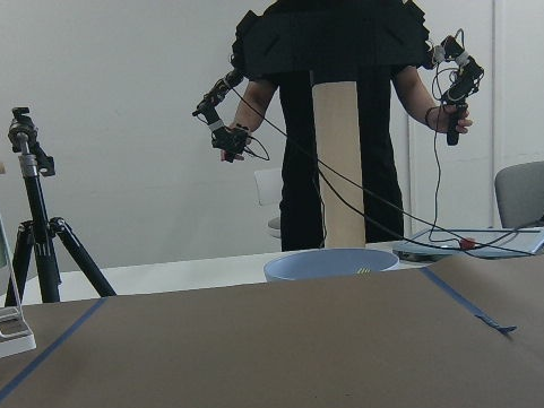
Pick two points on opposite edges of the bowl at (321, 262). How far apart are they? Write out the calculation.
True size ≈ 19.8 cm
Edges: (263, 268), (396, 256)
Apparent size = √((396 - 263)² + (268 - 256)²) = 134 px
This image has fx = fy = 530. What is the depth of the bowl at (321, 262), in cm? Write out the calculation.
Distance = focal length × true size / apparent size = 530 × 19.8 / 134 = 78.3 cm
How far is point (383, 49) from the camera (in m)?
1.162
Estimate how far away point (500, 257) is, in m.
1.027
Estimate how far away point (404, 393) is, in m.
0.357
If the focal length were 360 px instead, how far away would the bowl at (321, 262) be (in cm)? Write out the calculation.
Distance = focal length × true size / apparent size = 360 × 19.8 / 134 = 53.2 cm
